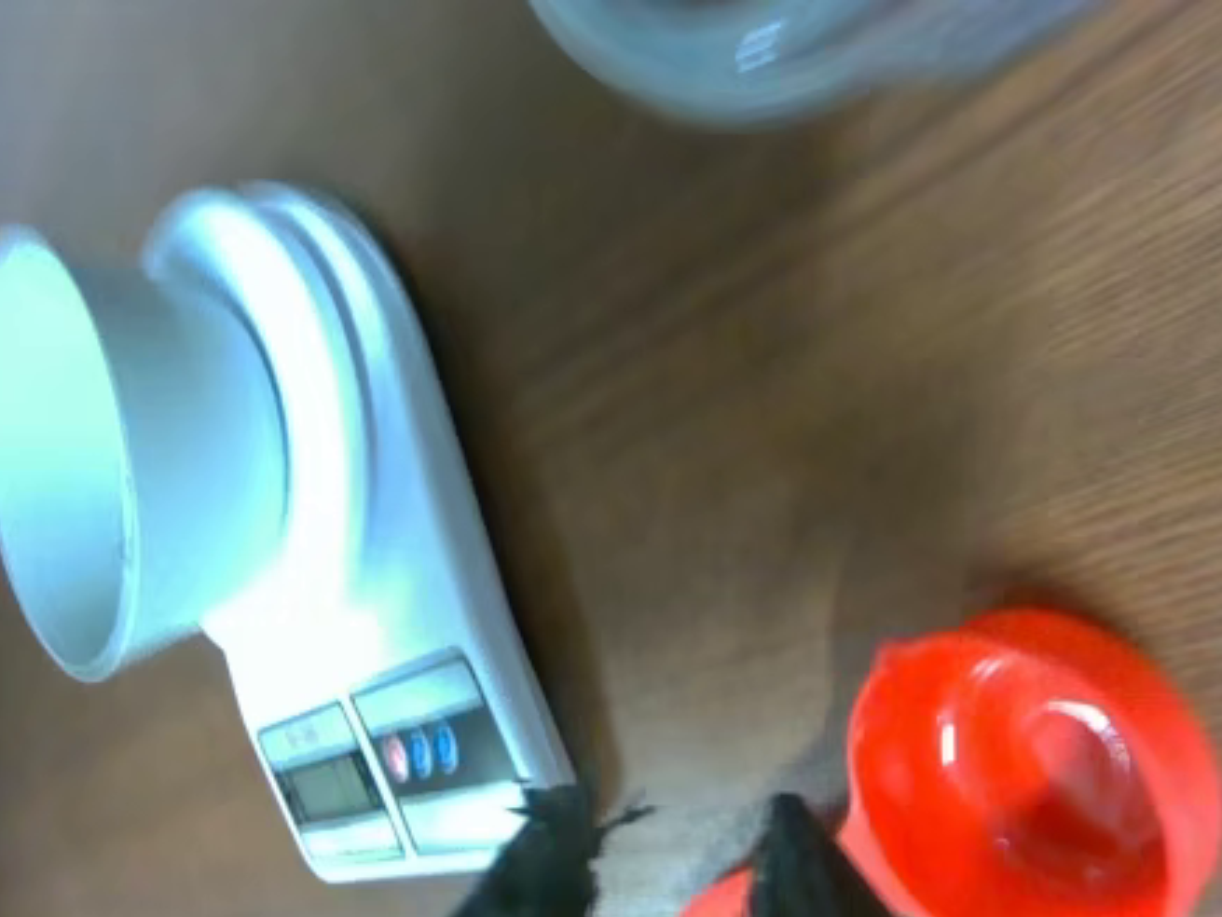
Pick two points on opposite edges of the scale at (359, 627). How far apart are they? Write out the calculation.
True size ~ 22.0 cm
Opposite edges: (146, 250), (359, 878)
Apparent size = sqrt((359 - 146)**2 + (878 - 250)**2) = 663 px
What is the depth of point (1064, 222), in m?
0.155
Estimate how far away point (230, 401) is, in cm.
23.6
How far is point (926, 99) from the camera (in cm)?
16.7
